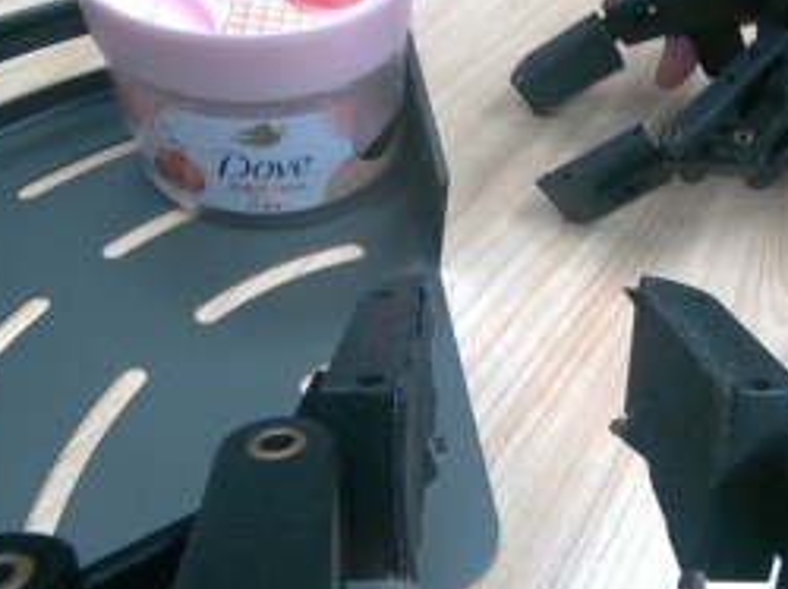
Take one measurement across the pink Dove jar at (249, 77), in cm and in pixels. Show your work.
True size ≈ 8.2 cm
Endpoints: (111, 77), (401, 77)
Size in the image = 401 − 111 = 290 px
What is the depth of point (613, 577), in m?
0.174
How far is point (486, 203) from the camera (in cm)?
24.7
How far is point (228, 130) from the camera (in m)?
0.191
